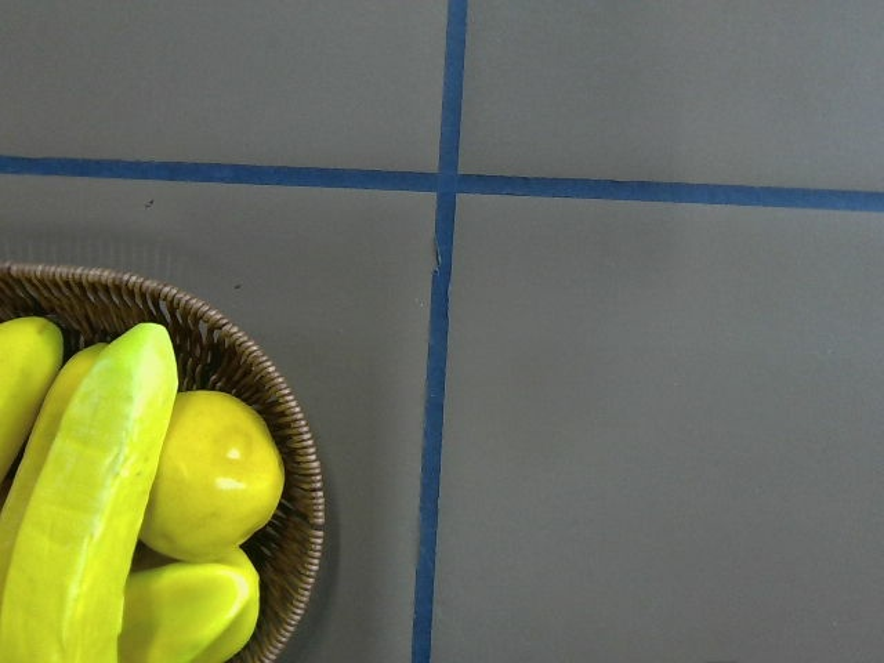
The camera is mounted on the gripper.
Query: The plump yellow fruit seen at x=216, y=491: how wide? I need it in cm. Number only.
Result: 5.4
Query: I'm wondering how far the ridged yellow-green fruit seen at x=84, y=511 is from the plump yellow fruit seen at x=216, y=491. I need it in cm. Number only.
Result: 5.2
Query: Camera-to-plump yellow fruit seen at x=216, y=491 range? I need it in cm. Number only.
Result: 27.2
